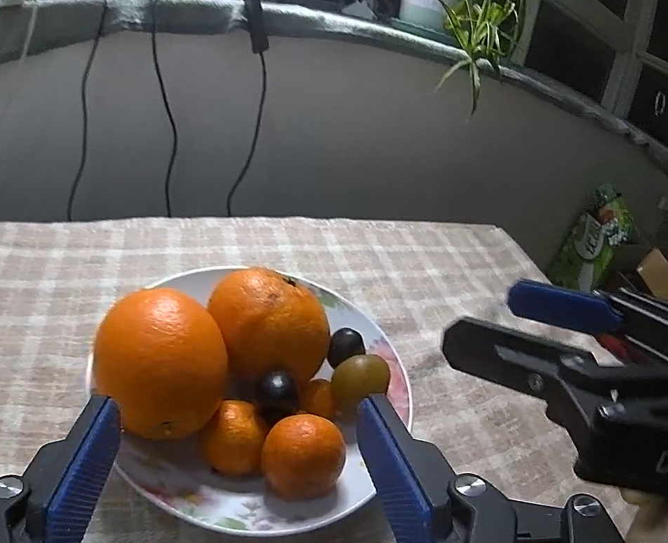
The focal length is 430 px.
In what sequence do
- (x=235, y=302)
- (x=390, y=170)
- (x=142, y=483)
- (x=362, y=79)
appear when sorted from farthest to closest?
(x=390, y=170)
(x=362, y=79)
(x=235, y=302)
(x=142, y=483)

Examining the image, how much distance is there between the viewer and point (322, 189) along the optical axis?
55.9 cm

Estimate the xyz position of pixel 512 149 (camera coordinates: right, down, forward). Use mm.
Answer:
(291, -190, 625)

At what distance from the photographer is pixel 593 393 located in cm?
10.1

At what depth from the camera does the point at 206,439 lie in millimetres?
179

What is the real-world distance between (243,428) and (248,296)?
2.59 inches

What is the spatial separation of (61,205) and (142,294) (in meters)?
0.367

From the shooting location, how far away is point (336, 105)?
493mm

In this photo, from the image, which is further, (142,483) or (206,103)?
(206,103)

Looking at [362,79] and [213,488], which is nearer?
[213,488]

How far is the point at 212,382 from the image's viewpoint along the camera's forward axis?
0.563 ft

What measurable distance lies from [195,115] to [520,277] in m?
0.401

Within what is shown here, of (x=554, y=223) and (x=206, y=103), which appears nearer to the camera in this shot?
(x=206, y=103)

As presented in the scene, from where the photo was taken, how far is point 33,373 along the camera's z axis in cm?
20.3

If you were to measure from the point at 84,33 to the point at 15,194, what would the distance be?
21.7cm

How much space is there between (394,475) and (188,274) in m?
0.210

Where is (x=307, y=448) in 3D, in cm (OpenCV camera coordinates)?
(-0.9, 7.3, 16.8)

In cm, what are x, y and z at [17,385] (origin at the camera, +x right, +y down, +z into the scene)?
(-18.0, 6.7, 19.3)

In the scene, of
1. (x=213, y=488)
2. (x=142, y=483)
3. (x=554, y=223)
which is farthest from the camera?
(x=554, y=223)

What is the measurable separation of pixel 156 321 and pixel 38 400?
10.7 cm

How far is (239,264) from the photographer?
1.111 ft

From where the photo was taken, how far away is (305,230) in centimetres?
40.5

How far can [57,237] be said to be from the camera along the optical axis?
0.996ft
